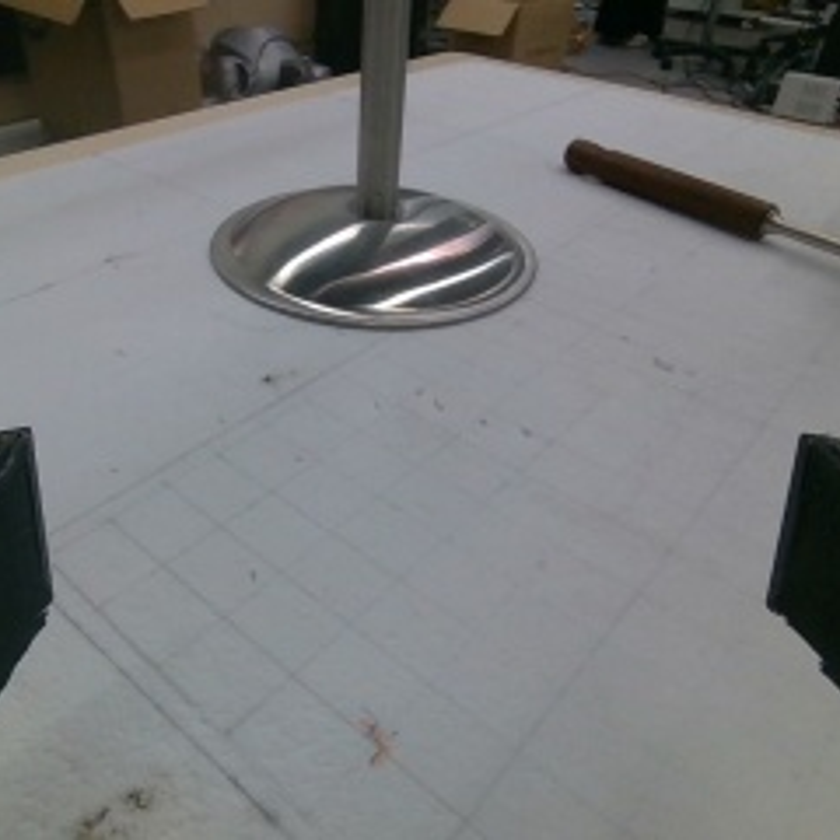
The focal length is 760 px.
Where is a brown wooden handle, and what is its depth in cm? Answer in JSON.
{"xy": [684, 194], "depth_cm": 41.1}
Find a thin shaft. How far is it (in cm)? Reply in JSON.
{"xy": [376, 134], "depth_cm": 33.0}
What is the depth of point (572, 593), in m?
0.195
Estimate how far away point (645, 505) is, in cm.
22.2
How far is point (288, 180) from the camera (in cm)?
43.7
